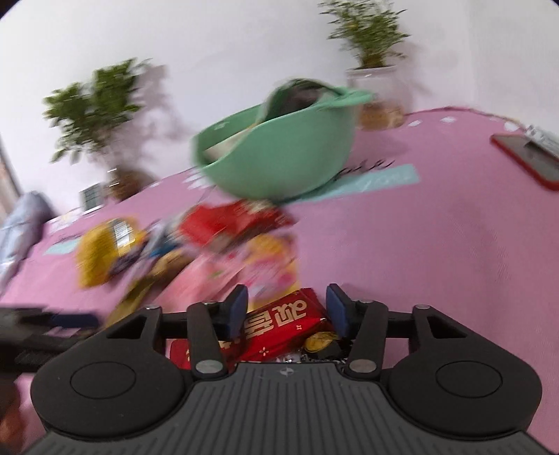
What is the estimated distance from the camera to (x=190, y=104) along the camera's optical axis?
0.489 metres

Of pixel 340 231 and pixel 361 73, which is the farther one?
pixel 361 73

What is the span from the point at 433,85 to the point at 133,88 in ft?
2.162

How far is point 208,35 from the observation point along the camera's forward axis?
402 millimetres

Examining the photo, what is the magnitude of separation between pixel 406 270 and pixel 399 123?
36.5 centimetres

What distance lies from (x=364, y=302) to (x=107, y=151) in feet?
2.133

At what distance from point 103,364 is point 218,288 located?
0.149 meters

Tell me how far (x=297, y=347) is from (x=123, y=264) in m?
0.247

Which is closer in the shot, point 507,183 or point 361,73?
point 507,183

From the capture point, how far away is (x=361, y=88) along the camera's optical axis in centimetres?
39.9

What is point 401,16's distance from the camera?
361mm

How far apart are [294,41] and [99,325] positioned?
0.544 metres

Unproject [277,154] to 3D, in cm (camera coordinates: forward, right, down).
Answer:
(22.5, -0.8, -6.3)

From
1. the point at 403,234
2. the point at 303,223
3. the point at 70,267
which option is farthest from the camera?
the point at 70,267

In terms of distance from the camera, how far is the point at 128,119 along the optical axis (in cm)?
41.2

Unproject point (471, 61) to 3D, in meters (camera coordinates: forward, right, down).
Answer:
(0.386, 0.415, -0.371)

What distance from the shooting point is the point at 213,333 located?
0.073m

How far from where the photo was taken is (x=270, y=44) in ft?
1.375

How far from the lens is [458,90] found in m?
0.438

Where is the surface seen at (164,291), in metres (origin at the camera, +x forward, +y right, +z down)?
(0.211, -0.109, 0.057)

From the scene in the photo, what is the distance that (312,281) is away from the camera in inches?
7.26

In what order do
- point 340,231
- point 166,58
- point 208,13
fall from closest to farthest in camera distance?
point 340,231 < point 208,13 < point 166,58

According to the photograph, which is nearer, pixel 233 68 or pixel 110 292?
pixel 110 292
